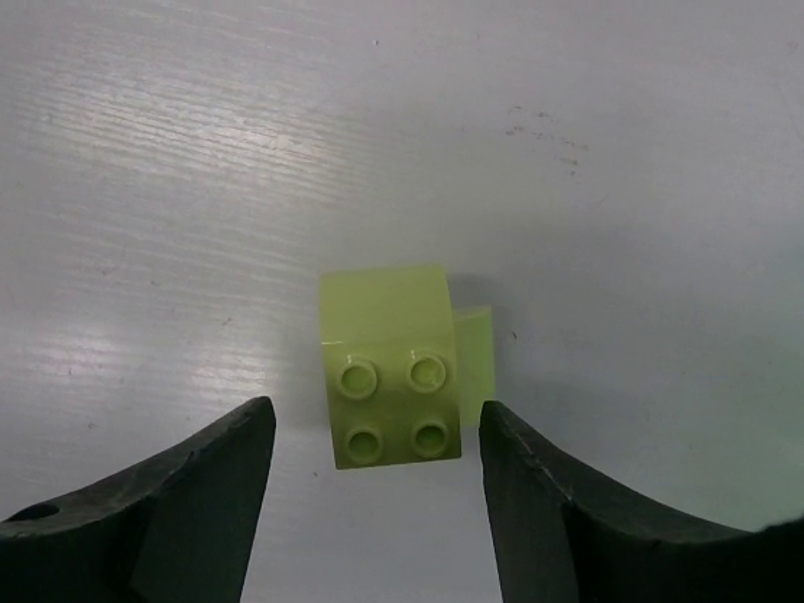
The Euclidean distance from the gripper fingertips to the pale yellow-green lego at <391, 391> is 17 mm.
